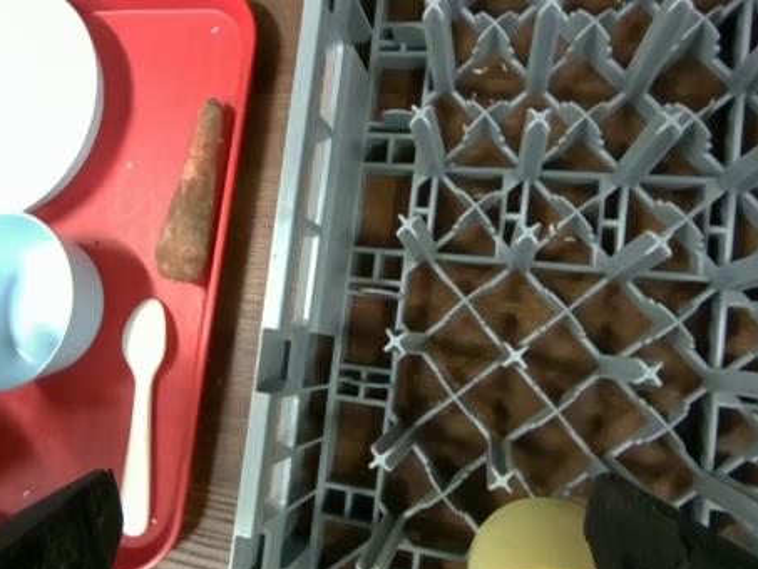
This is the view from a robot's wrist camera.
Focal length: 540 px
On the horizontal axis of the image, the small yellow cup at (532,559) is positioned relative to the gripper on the right.
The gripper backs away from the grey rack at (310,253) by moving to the right.
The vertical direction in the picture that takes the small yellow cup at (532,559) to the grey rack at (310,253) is up.
